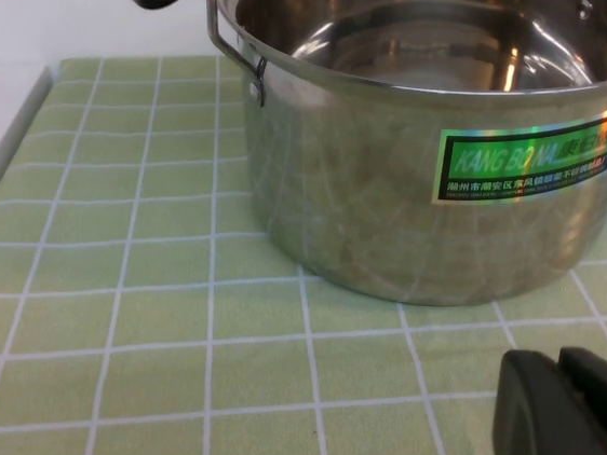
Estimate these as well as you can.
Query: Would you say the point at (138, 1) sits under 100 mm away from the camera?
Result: no
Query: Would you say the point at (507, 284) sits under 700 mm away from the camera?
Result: yes
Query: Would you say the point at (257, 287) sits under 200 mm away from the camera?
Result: no
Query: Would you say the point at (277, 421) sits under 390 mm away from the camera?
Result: yes
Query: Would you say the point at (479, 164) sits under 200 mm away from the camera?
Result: no
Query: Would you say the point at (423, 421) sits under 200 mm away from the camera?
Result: no
